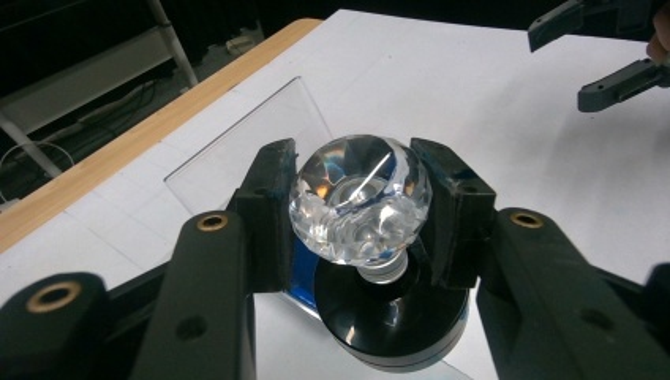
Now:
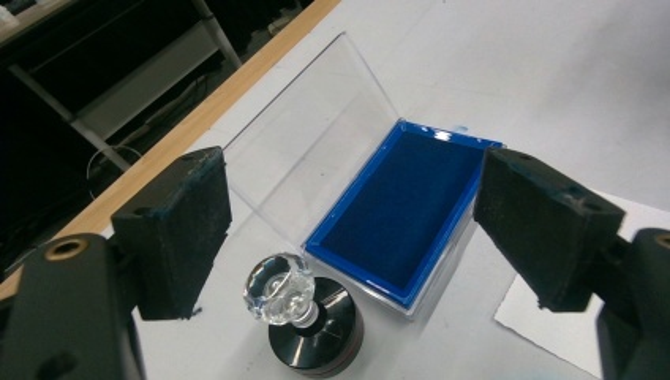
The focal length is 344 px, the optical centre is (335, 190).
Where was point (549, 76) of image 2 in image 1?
[465, 134]
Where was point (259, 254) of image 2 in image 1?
hidden
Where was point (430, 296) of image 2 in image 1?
hidden
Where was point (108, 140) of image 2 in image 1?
[30, 134]
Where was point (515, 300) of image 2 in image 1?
hidden
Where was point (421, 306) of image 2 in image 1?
hidden
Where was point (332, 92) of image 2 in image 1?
[285, 126]
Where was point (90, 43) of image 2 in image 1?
[25, 29]
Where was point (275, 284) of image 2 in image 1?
moved
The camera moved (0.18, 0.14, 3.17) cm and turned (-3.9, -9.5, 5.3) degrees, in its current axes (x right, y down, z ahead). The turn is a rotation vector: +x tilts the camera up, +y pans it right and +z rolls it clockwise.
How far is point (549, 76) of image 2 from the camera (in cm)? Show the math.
Match in image 1: (465, 134)
Lens distortion: small
With the camera's turn undone = (465, 134) rotated by (3.9, 9.5, -5.3) degrees = (530, 88)
Shift in x = 530 - 549 = -19 px
Pixels from centre = 530 - 335 = 195 px
Depth = (focal length * move right - pixels from centre * move ahead) / shift = (344 * 0.18 - 195 * 3.17) / (-19) = (61.92 - 618.15) / (-19) = -556.23 / (-19) = 29.3 cm
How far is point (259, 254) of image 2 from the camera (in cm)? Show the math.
Match in image 1: hidden, so can't triangulate
Depth: about 26.3 cm
